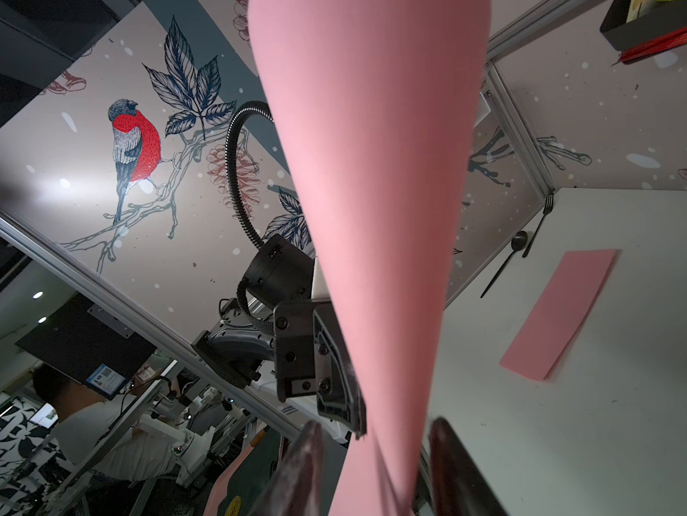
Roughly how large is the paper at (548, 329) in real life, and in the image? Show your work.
Real size ≈ 30.1 cm
Edges: (521, 374), (596, 250)
Apparent size = √((596 - 521)² + (374 - 250)²) = 145 px
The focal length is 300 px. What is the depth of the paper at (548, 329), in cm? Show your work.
Depth = focal length · real size / apparent size = 300 · 30.1 / 145 = 62.3 cm
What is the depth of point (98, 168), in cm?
62.4
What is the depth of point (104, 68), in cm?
59.3
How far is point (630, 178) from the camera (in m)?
0.70
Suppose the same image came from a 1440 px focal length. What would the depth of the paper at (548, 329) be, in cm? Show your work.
Depth = focal length · real size / apparent size = 1440 · 30.1 / 145 = 298.9 cm
